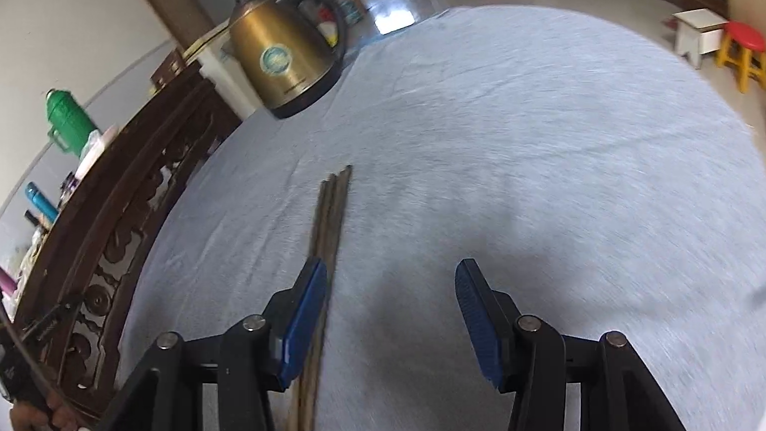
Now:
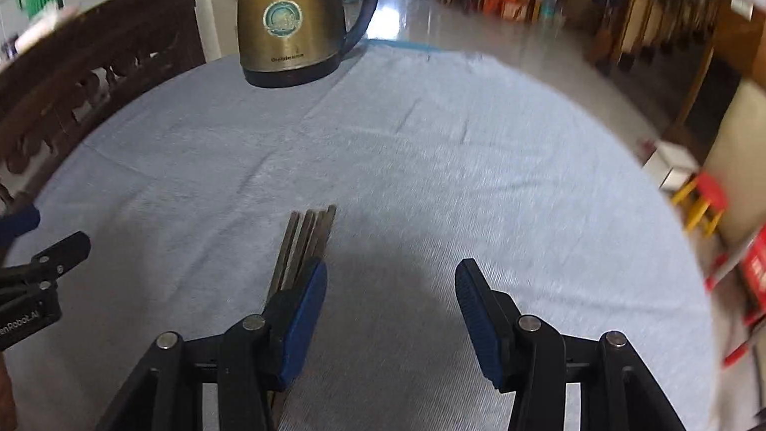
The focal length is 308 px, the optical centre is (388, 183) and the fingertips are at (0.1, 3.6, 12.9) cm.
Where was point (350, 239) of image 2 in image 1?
[367, 182]
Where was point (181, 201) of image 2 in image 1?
[248, 214]
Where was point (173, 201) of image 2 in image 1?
[242, 217]
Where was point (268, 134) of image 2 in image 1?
[298, 144]
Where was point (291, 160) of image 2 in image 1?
[318, 152]
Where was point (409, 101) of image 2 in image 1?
[397, 72]
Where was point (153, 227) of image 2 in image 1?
[230, 240]
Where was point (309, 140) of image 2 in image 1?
[327, 133]
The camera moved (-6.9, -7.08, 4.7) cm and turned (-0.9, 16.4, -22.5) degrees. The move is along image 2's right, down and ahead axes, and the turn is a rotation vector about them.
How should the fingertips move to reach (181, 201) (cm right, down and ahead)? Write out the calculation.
In image 1: (248, 214)
Lens distortion: too large to triangulate
Depth ≈ 23.7 cm
Right of the camera ≈ -19.0 cm
Down from the camera ≈ 1.7 cm
From the fingertips = (right, down, depth) - fingertips = (-19.0, 1.7, 23.7) - (0.1, 3.6, 12.9) = (-19.1, -1.9, 10.8) cm
Between the fingers? no
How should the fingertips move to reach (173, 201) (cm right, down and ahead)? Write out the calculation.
In image 1: (242, 217)
Lens distortion: too large to triangulate
Depth ≈ 23.7 cm
Right of the camera ≈ -20.1 cm
Down from the camera ≈ 1.7 cm
From the fingertips = (right, down, depth) - fingertips = (-20.1, 1.7, 23.7) - (0.1, 3.6, 12.9) = (-20.2, -1.9, 10.8) cm
Between the fingers? no
